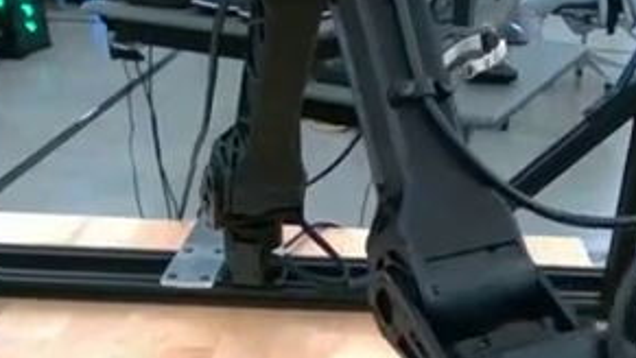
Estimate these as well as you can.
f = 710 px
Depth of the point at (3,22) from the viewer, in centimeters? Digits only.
493.0
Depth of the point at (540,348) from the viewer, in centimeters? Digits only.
29.4
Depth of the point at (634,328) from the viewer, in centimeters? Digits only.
61.3
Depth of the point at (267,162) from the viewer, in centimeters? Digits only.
62.1
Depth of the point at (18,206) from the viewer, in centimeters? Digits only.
292.5
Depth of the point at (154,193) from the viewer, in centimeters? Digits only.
304.4
